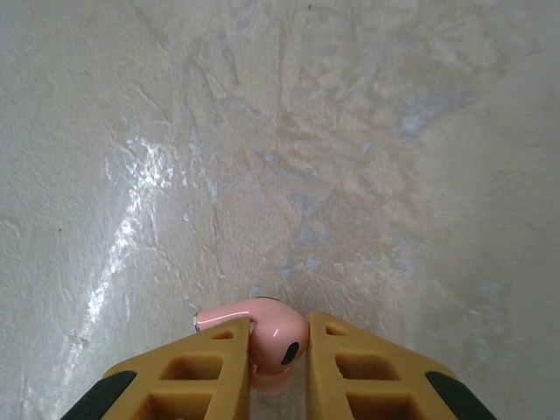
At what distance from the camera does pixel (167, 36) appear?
5.3 in.

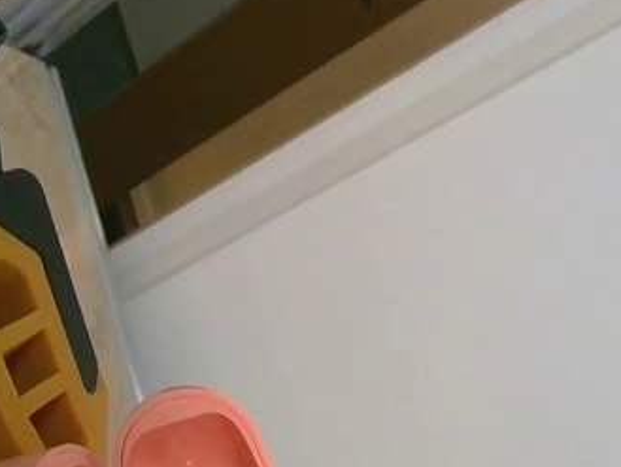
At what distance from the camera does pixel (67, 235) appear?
26.8 in.

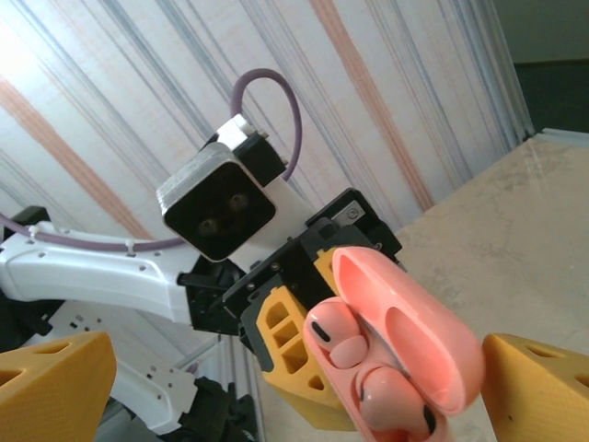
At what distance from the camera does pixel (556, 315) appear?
17.1 in.

